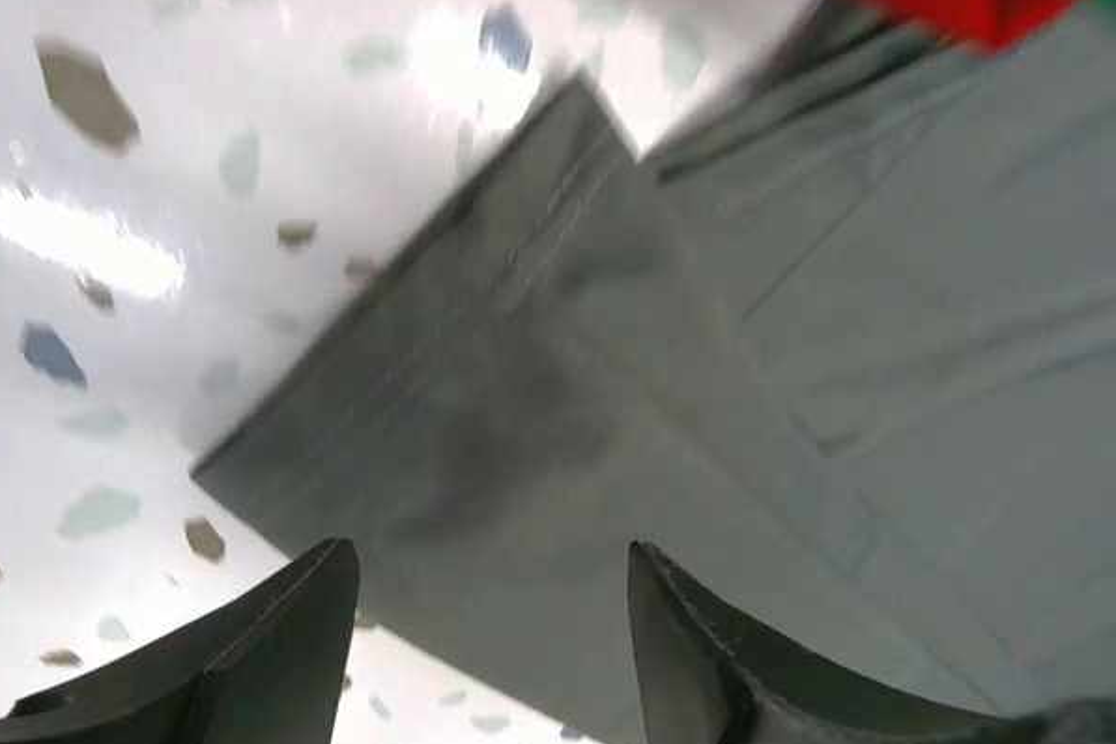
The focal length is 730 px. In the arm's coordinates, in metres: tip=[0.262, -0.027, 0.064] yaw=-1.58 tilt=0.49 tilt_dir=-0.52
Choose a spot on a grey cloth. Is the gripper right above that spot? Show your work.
Grey cloth: at (541, 399)
Going straight down, the gripper lands at: (445, 443)
Gap right in the picture ≈ 0.027 m
Gap up in the picture ≈ 0.010 m
Picture right, in the arm's axes = (cos(yaw), sin(yaw)) = (cos(-1.58), sin(-1.58)) = (-0.009, -1.000)
Picture up, in the arm's axes = (-sin(yaw), cos(yaw)) = (1.000, -0.009)
Move = gap right * picture right + gap up * picture up = 0.027 * (-0.009, -1.000) + 0.010 * (1.000, -0.009) = (0.010, -0.027) m
New position = tip + move = (0.262, -0.027) + (0.010, -0.027) = (0.272, -0.054) m
Distance to move = sqrt(0.010^2 + (-0.027)^2) = 0.029 m
Lined up (within 0.02 m)? 0.029 >= 0.02, so no
